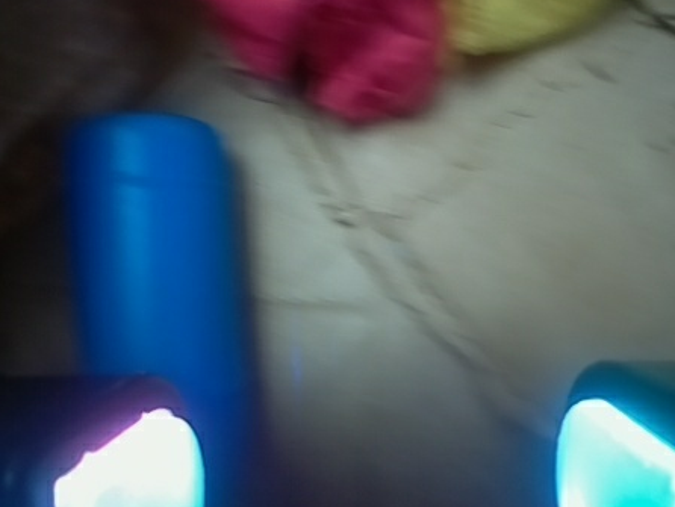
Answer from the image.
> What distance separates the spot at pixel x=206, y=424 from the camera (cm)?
Its depth is about 10.1 centimetres.
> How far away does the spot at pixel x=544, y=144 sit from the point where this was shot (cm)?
The camera is 12.8 centimetres from the spot at pixel x=544, y=144.
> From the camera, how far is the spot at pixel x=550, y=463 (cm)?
It's 11.6 centimetres away.
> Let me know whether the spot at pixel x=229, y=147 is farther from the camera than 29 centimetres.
No.
